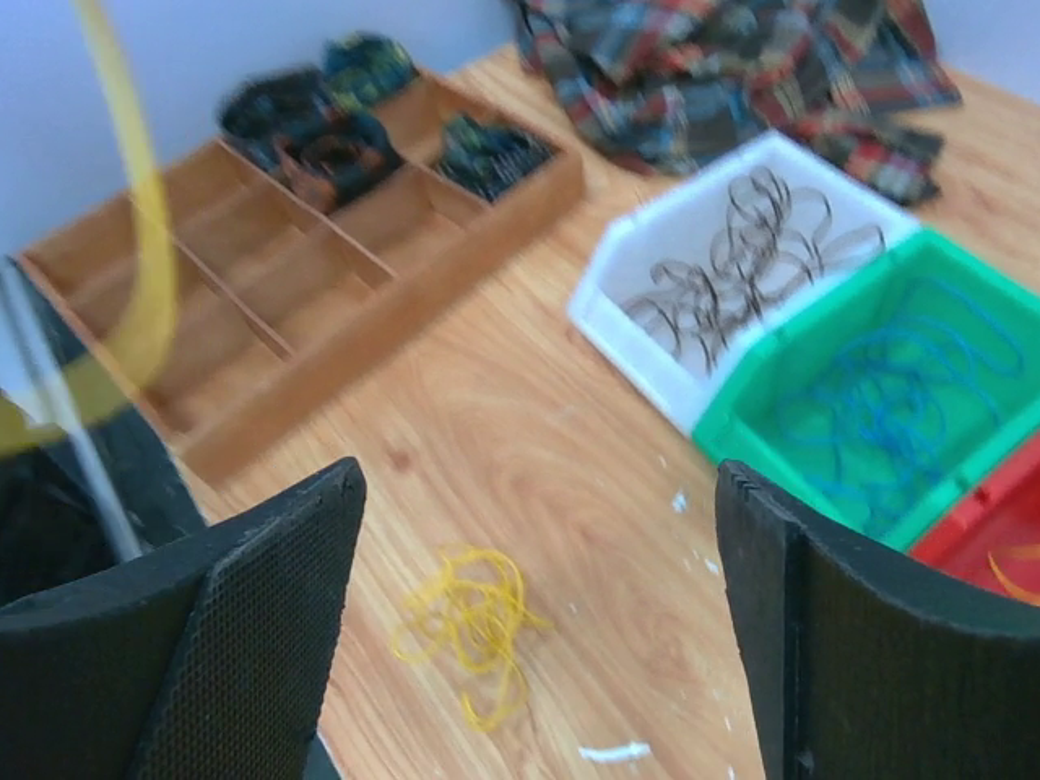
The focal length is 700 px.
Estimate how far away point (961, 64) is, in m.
0.613
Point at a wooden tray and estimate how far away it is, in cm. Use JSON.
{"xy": [314, 288], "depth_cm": 51.5}
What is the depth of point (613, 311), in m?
0.434
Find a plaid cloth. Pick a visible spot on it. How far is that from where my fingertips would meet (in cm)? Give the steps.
Where the fingertips would meet: at (540, 478), depth: about 14.9 cm
Plaid cloth: at (678, 73), depth: about 60.0 cm
Forward = object depth - fingertip depth = 60.0 - 14.9 = 45.1 cm
Right of the fingertips: about 10.0 cm
Down from the fingertips: about -28.9 cm
Total distance = sqrt(forward^2 + right^2 + down^2) = sqrt(45.1^2 + 10.0^2 + (-28.9)^2) = 54.5 cm
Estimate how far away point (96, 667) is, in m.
0.064
